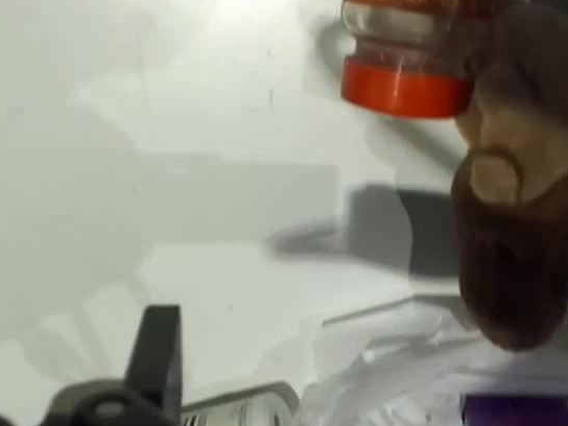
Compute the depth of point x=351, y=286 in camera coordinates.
33.3 cm

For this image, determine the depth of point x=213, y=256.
33.9 cm

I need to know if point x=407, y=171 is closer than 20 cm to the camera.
no

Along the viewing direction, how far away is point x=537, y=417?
28.5 cm

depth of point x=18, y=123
33.3 cm

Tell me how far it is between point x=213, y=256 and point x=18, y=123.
10.4 cm

